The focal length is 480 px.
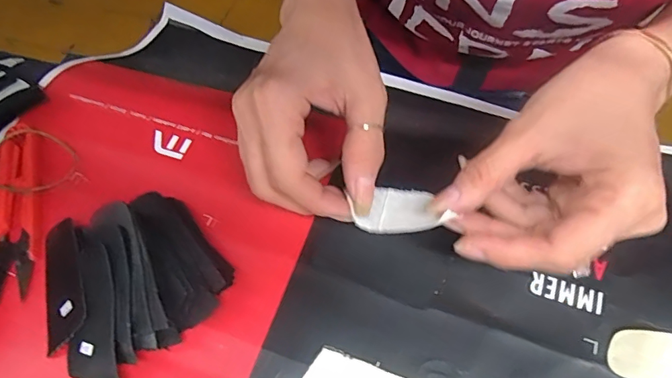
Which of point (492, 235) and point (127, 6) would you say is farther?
point (127, 6)

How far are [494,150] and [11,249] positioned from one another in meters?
0.278

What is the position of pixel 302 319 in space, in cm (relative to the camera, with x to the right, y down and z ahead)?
(-1.8, 7.0, 25.4)

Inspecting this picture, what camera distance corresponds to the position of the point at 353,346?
247mm

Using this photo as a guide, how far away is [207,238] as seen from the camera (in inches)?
10.95

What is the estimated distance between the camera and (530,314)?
0.254m

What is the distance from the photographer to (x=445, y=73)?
1.371 feet

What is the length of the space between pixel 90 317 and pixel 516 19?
30.5 centimetres

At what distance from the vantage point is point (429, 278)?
0.859 ft

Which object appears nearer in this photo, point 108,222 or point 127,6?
point 108,222

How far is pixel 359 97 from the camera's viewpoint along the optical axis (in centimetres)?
24.7

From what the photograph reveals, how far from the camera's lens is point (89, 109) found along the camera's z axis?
0.333 metres

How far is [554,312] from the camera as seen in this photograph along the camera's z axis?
0.832 ft

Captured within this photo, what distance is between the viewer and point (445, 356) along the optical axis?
244 mm

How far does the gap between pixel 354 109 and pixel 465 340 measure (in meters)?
0.132

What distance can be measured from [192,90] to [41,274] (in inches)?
6.21

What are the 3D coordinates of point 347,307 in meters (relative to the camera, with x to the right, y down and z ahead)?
(0.006, 0.064, 0.256)

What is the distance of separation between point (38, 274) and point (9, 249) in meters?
0.027

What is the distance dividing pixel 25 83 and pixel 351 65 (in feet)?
0.751

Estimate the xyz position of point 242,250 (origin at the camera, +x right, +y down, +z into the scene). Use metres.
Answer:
(-0.054, 0.036, 0.274)

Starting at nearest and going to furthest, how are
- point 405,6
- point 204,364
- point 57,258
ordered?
point 204,364, point 57,258, point 405,6

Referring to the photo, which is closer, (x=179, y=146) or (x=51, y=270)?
(x=51, y=270)

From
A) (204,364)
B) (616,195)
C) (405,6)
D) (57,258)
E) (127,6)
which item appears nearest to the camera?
(616,195)
